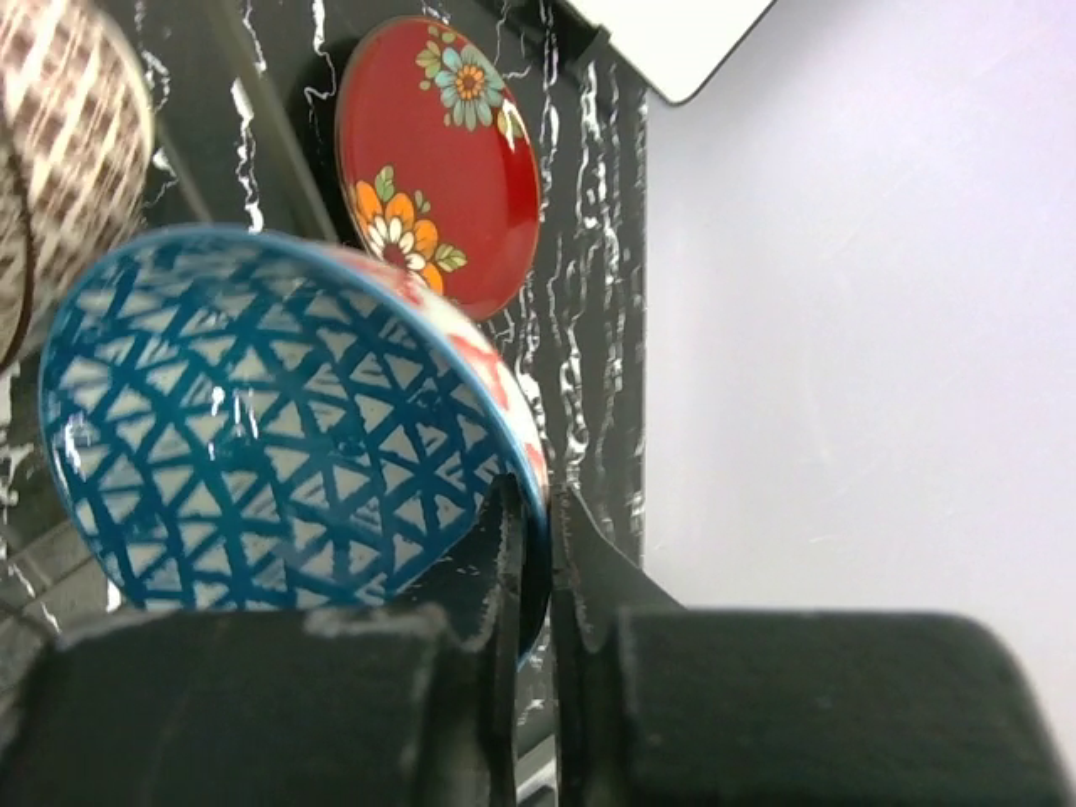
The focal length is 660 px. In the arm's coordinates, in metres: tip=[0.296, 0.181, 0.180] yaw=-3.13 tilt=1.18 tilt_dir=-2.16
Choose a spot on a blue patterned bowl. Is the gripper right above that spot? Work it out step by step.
Blue patterned bowl: pixel (278, 432)
Going straight down, the gripper lands at: (422, 485)
Offset right in the picture ≈ -0.020 m
Offset up in the picture ≈ 0.014 m
Picture right, in the arm's axes = (cos(yaw), sin(yaw)) = (cos(-3.13), sin(-3.13)) = (-1.000, -0.012)
Picture up, in the arm's axes = (-sin(yaw), cos(yaw)) = (0.012, -1.000)
Move = offset right × picture right + offset up × picture up = -0.020 × (-1.000, -0.012) + 0.014 × (0.012, -1.000) = (0.020, -0.014) m
Goal = tip + move = (0.296, 0.181) + (0.020, -0.014) = (0.316, 0.167) m
Length of the move = √(0.020² + (-0.014)²) = 0.024 m
Lined up (within 0.02 m)? 0.024 ≥ 0.02, so no
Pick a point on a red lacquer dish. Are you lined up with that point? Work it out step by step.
Red lacquer dish: pixel (434, 155)
Going straight down, the gripper lands at: (422, 485)
Offset right in the picture ≈ 0.137 m
Offset up in the picture ≈ 0.158 m
Picture right, in the arm's axes = (cos(yaw), sin(yaw)) = (cos(-3.13), sin(-3.13)) = (-1.000, -0.012)
Picture up, in the arm's axes = (-sin(yaw), cos(yaw)) = (0.012, -1.000)
Move = offset right × picture right + offset up × picture up = 0.137 × (-1.000, -0.012) + 0.158 × (0.012, -1.000) = (-0.135, -0.160) m
Goal = tip + move = (0.296, 0.181) + (-0.135, -0.160) = (0.161, 0.021) m
Length of the move = √((-0.135)² + (-0.160)²) = 0.209 m
Lined up (within 0.02 m)? 0.209 ≥ 0.02, so no
